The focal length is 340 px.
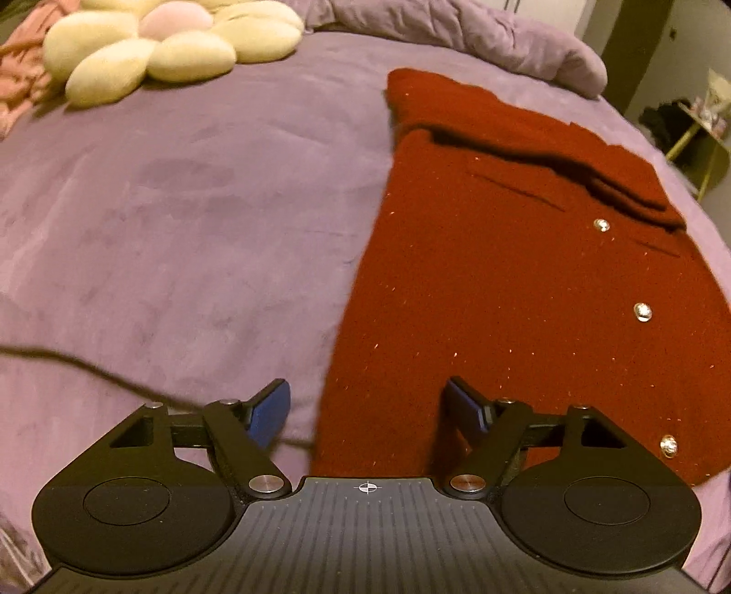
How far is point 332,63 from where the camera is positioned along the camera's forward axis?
50.1 cm

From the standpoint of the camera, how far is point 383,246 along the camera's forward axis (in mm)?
190

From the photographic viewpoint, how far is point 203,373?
0.540ft

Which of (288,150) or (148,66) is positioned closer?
(288,150)

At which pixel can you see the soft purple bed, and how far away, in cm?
(183, 220), 22.1 cm

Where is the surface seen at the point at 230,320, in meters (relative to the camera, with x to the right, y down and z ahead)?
(-0.076, 0.011, 0.183)

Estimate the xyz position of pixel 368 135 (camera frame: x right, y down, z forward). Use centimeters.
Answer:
(0.4, -18.2, 34.4)

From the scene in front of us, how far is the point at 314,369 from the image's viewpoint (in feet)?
0.58

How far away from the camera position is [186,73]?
37.1cm

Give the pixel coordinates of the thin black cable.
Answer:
(92, 370)

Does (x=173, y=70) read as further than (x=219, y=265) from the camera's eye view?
Yes

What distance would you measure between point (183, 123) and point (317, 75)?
0.798 ft

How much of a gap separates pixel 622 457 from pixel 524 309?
147mm

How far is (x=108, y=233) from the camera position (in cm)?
19.7

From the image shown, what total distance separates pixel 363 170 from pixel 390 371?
208 millimetres

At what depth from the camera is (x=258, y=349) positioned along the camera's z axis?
17.8 cm

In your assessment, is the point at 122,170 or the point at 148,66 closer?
the point at 122,170

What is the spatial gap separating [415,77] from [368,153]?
0.18 metres

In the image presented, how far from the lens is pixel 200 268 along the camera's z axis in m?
0.20
